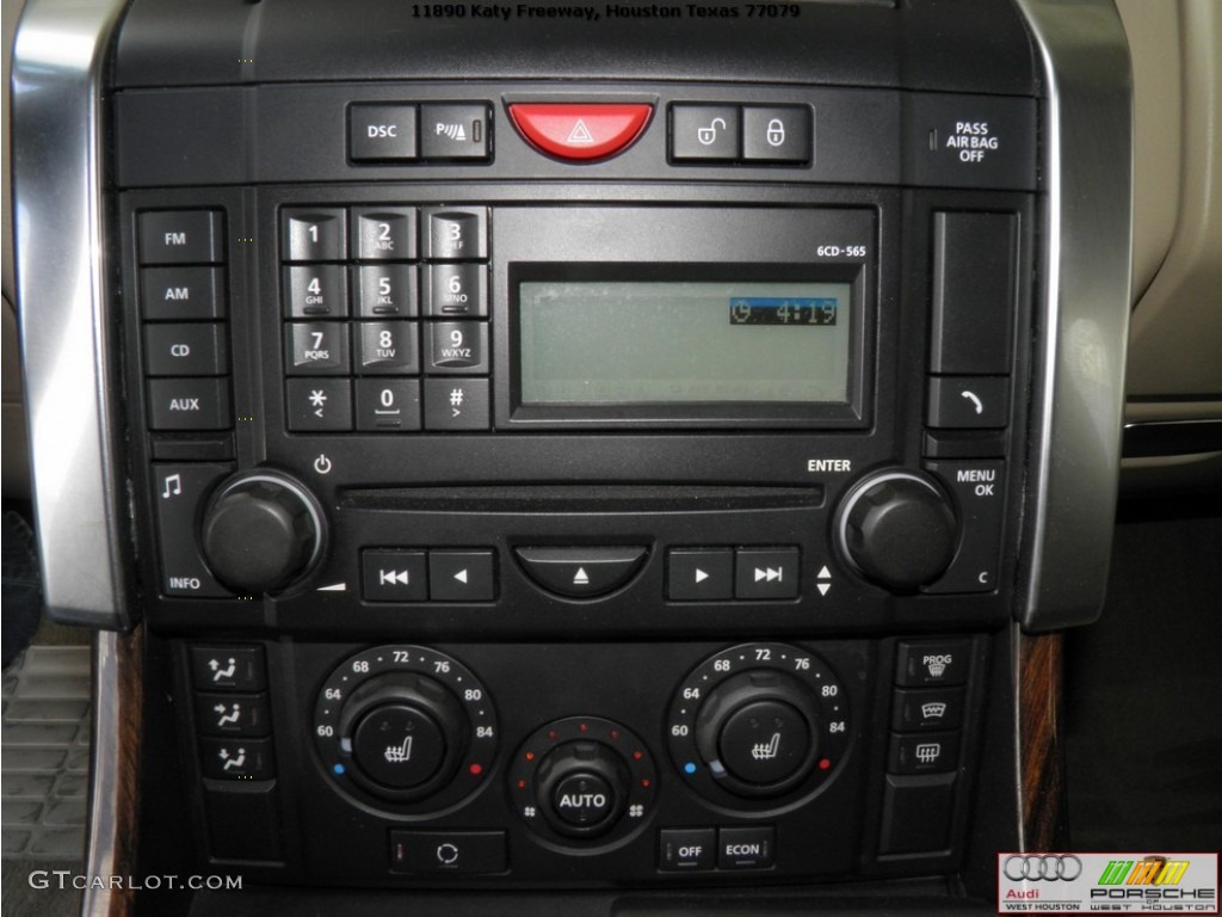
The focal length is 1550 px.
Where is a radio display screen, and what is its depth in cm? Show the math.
Location: (682, 342)
Edges: (520, 342), (851, 342)
Size in the image = 851 - 520 = 331 px
Actual size ≈ 8.6 cm
Distance from the camera = focal length · actual size / size in the image = 1550 · 8.6 / 331 = 40.3 cm
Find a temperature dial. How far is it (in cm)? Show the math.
Location: (759, 724)
Edges: (670, 745), (847, 703)
Size in the image = √((847 - 670)² + (745 - 703)²) = 182 px
Actual size ≈ 5.0 cm
Distance from the camera = focal length · actual size / size in the image = 1550 · 5.0 / 182 = 42.6 cm
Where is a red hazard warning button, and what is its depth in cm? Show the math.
Location: (580, 128)
Edges: (514, 124), (645, 129)
Size in the image = √((645 - 514)² + (129 - 124)²) = 131 px
Actual size ≈ 3.3 cm
Distance from the camera = focal length · actual size / size in the image = 1550 · 3.3 / 131 = 39.0 cm
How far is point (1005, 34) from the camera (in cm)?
40.4
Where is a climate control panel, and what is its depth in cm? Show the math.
Location: (581, 757)
Edges: (191, 757), (973, 757)
Size in the image = 973 - 191 = 782 px
Actual size ≈ 21.6 cm
Distance from the camera = focal length · actual size / size in the image = 1550 · 21.6 / 782 = 42.8 cm
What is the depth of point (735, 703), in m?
0.42
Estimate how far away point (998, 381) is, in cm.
40.7
